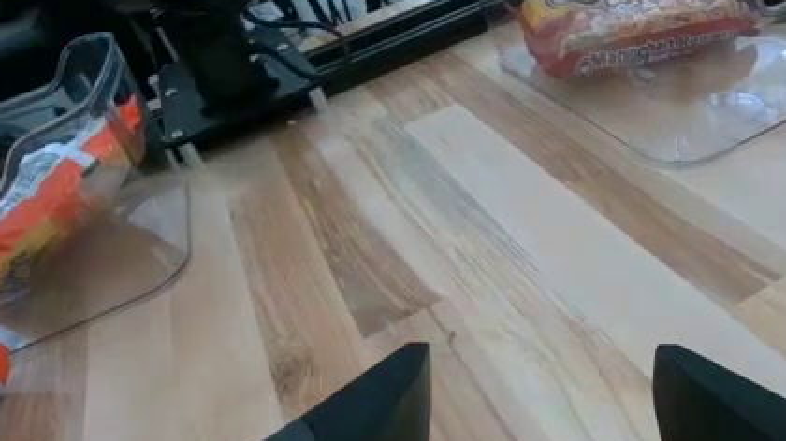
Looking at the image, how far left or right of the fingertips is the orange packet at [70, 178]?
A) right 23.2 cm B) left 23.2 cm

B

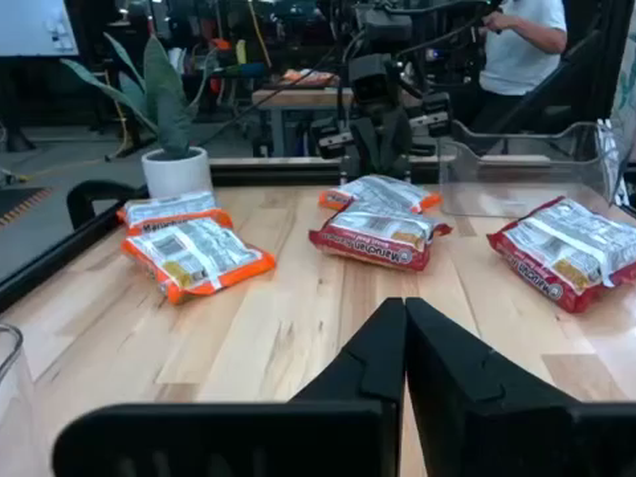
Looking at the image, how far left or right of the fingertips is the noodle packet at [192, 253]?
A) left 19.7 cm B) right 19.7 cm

A

